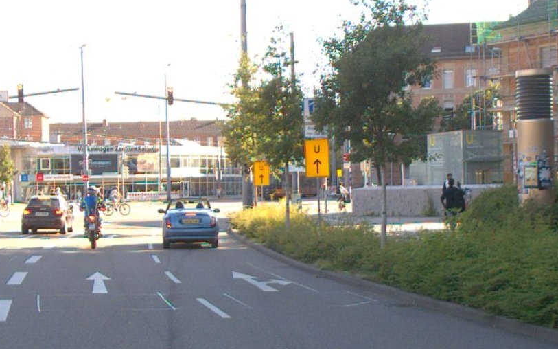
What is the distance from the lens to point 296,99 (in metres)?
31.8

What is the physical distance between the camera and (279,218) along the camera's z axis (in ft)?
117

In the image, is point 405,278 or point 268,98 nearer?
point 405,278

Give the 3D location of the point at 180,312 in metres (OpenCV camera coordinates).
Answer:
(-1.34, 1.80, 15.06)

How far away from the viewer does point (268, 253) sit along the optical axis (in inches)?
1165

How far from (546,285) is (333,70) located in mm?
9267

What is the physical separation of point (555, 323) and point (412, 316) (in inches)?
98.4

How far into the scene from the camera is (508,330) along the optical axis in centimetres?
1300

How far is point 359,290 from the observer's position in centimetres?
1870

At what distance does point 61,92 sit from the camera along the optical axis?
50793 mm

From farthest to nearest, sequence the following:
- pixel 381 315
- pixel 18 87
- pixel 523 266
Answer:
1. pixel 18 87
2. pixel 381 315
3. pixel 523 266

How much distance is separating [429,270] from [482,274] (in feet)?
6.31

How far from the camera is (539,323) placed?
1267 cm

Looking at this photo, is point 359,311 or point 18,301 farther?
point 18,301

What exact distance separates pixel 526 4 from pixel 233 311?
6181cm

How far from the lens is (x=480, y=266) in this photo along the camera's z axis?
14.7 m

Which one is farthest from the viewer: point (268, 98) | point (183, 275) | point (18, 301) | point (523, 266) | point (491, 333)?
point (268, 98)

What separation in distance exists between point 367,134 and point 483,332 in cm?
922

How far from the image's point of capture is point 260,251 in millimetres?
30391

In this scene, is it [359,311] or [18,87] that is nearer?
[359,311]

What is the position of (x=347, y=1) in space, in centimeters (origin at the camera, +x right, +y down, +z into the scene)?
(127, -307, 2086)

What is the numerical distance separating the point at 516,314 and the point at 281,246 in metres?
15.5

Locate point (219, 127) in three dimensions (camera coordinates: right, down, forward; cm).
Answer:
(-239, -181, 4486)
